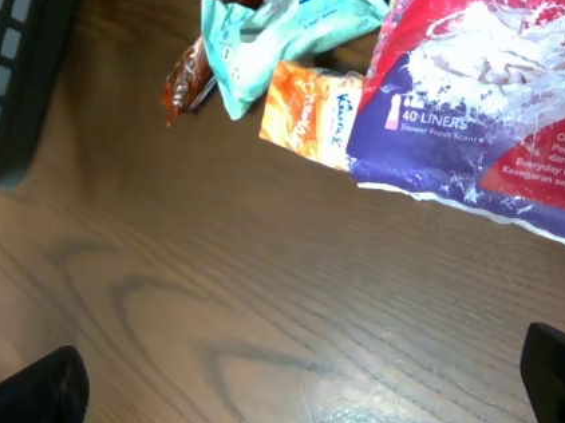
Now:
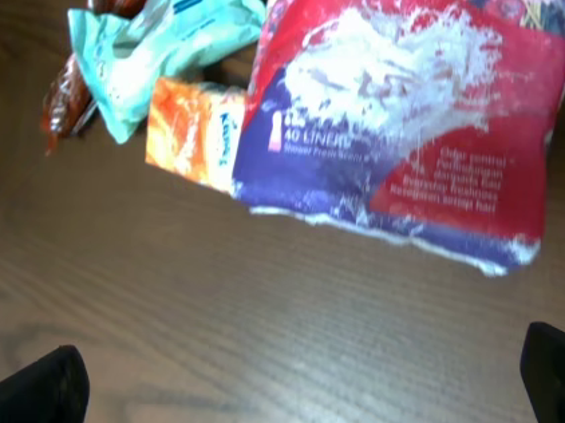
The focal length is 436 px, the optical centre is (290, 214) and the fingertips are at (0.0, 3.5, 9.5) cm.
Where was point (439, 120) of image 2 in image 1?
[559, 107]
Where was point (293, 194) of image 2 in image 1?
[405, 171]
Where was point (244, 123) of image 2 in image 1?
[361, 104]
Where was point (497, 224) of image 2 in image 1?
out of view
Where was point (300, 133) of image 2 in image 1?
[418, 114]
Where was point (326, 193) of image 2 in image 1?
[437, 171]
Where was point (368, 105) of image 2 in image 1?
[488, 90]
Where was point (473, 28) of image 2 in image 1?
out of view
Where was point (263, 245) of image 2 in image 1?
[362, 220]
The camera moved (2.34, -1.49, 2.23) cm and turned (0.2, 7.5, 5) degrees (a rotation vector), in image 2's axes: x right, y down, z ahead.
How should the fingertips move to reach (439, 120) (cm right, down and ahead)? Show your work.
In image 1: (559, 107)
Lens distortion: small, but the parallax is too slight for a reliable depth
Depth ≈ 15.6 cm
Right of the camera = (x − centre x) × depth ÷ focal length = (439 − 290) × 15.6 ÷ 436 = 5.3 cm
Down from the camera = (y − centre y) × depth ÷ focal length = (120 − 214) × 15.6 ÷ 436 = -3.4 cm
Offset = (right, down, depth) − fingertips = (5.3, -3.4, 15.6) − (0.0, 3.5, 9.5) = (5.3, -6.9, 6.1) cm
Is that point where the fingertips would close? no
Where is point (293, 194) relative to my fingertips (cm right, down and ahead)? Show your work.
In image 1: (405, 171)
Lens distortion: small
Without the rotation = (405, 171) rotated by (-0.2, -7.5, -5) degrees = (342, 166)
Shift in x = 342 − 293 = 49 px
Pixels from centre = 342 − 290 = 52 px
Depth = (focal length × move right − pixels from centre × move ahead) ÷ shift = (436 × 2.34 − 52 × 2.23) ÷ 49 = (1020.24 − 115.96) ÷ 49 = 904.28 ÷ 49 = 18.5 cm
Right of the camera = (x − centre x) × depth ÷ focal length = (293 − 290) × 18.5 ÷ 436 = 0.1 cm
Down from the camera = (y − centre y) × depth ÷ focal length = (194 − 214) × 18.5 ÷ 436 = -0.8 cm
Offset = (right, down, depth) − fingertips = (0.1, -0.8, 18.5) − (0.0, 3.5, 9.5) = (0.1, -4.3, 9.0) cm
Is that point where the fingertips would close? no
